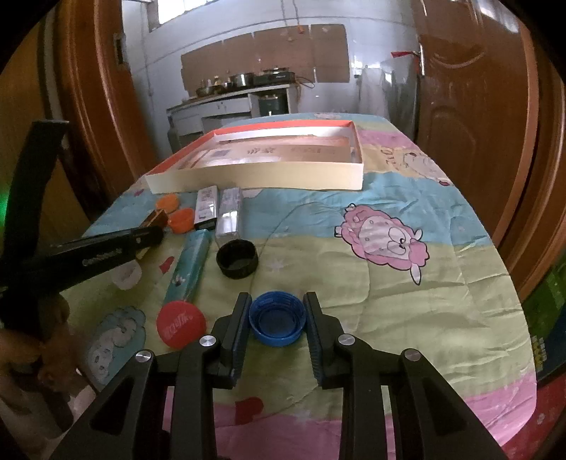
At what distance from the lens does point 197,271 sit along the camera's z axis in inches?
6.04

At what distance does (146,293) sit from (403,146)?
0.45 meters

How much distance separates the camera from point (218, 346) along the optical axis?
71 millimetres

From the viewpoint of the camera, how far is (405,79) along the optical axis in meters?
1.15

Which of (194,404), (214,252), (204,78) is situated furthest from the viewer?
(204,78)

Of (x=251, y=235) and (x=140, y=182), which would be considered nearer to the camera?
(x=251, y=235)

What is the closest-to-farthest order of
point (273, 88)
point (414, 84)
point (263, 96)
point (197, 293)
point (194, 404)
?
point (194, 404) → point (197, 293) → point (414, 84) → point (273, 88) → point (263, 96)

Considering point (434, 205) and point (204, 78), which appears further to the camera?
point (204, 78)

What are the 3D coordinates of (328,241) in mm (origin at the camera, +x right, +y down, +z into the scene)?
(39, -1, 167)

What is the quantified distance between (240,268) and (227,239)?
0.103ft

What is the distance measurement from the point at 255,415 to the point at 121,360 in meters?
0.10

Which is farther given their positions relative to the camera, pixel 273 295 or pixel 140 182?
pixel 140 182

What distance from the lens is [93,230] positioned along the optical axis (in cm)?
24.2

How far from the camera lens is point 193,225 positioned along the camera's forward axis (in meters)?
0.21

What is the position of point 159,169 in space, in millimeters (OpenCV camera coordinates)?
(-193, -118, 300)

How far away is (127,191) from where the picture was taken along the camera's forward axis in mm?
326

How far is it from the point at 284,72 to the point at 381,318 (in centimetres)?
186.2

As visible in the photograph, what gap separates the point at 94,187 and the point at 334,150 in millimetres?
417

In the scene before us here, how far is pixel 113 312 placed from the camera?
137 mm

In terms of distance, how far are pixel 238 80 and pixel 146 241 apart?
6.320ft

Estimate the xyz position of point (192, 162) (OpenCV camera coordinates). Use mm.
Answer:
(-158, -147, 358)

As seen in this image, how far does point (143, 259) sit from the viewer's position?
18.2 cm

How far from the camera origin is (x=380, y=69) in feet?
3.17
